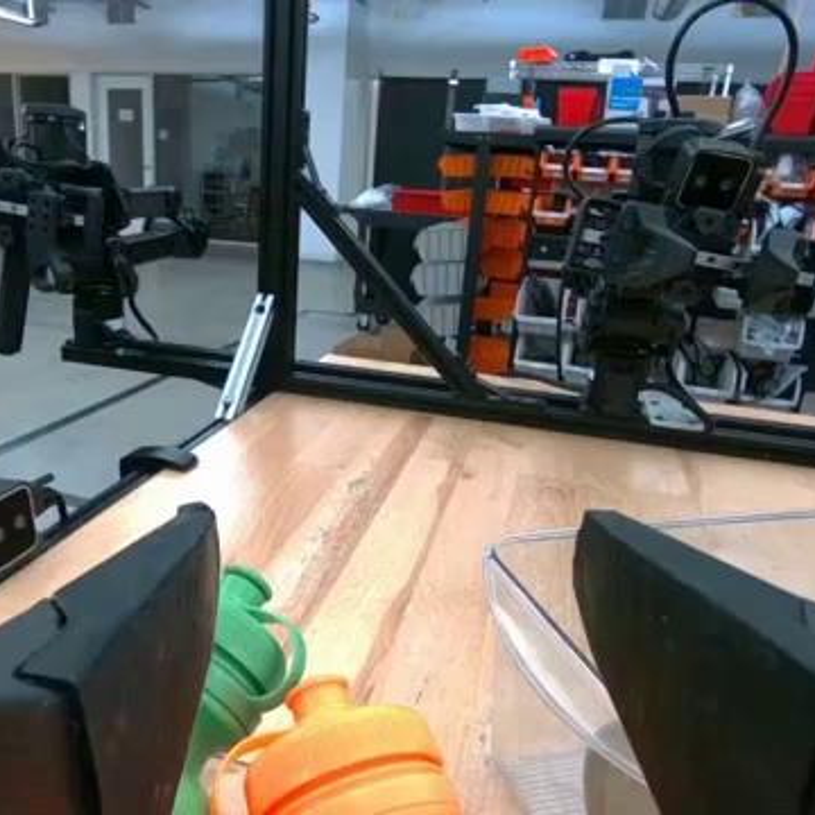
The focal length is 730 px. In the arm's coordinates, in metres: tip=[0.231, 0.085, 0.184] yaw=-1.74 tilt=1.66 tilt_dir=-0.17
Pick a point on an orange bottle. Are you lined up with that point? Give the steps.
Orange bottle: pixel (331, 759)
Going straight down, the gripper lands: below the picture
Gap right in the picture ≈ -0.006 m
Gap up in the picture ≈ 0.028 m
Picture right, in the arm's axes = (cos(yaw), sin(yaw)) = (cos(-1.74), sin(-1.74)) = (-0.168, -0.986)
Picture up, in the arm's axes = (-sin(yaw), cos(yaw)) = (0.986, -0.168)
Move = gap right × picture right + gap up × picture up = -0.006 × (-0.168, -0.986) + 0.028 × (0.986, -0.168) = (0.029, 0.001) m
Target = tip + move = (0.231, 0.085) + (0.029, 0.001) = (0.260, 0.086) m
Distance to move = √(0.029² + 0.001²) = 0.029 m
Lined up (within 0.02 m)? 0.029 ≥ 0.02, so no
